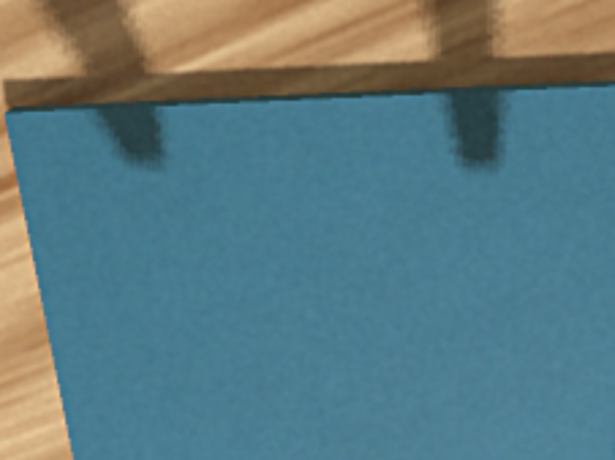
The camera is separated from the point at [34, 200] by 14 cm.
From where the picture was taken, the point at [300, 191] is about 13 cm away.
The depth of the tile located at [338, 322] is 14 cm.
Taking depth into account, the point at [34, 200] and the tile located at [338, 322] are 5 cm apart.
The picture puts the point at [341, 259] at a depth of 14 cm.
